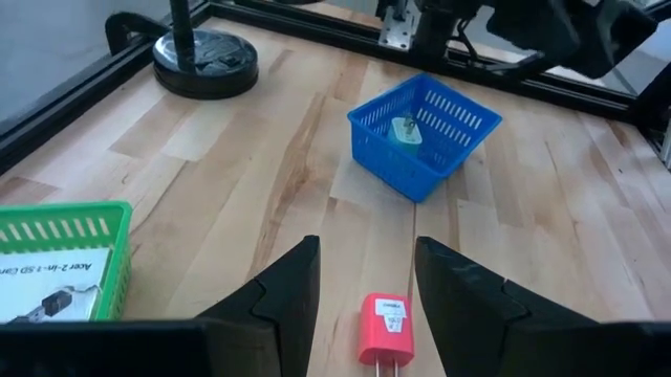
vertical gripper-frame offset to the pink-red plug at (x=385, y=327)?
[1] 0.100 meters down [2] 0.100 meters up
-> [1] 0.100 meters down
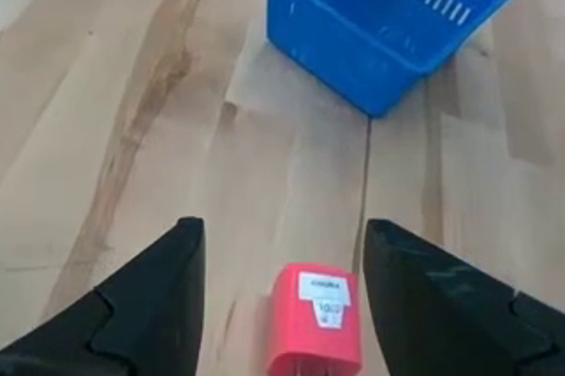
vertical gripper-frame offset to the pink-red plug at (x=310, y=325)?
[1] 0.081 meters down [2] 0.081 meters up
-> [1] 0.081 meters down
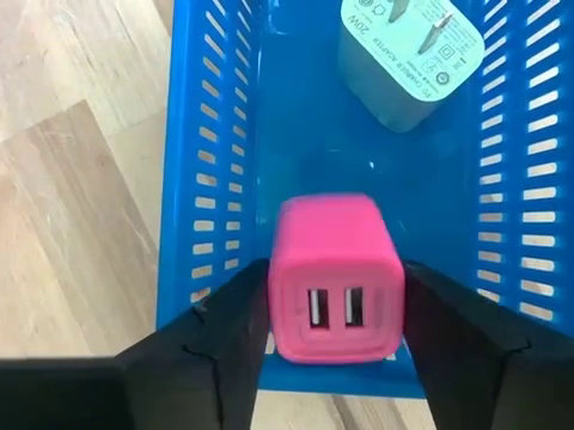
vertical gripper-frame offset to the pale green charger at (x=409, y=60)?
[1] 0.057 meters up [2] 0.057 meters down
-> [1] 0.057 meters up
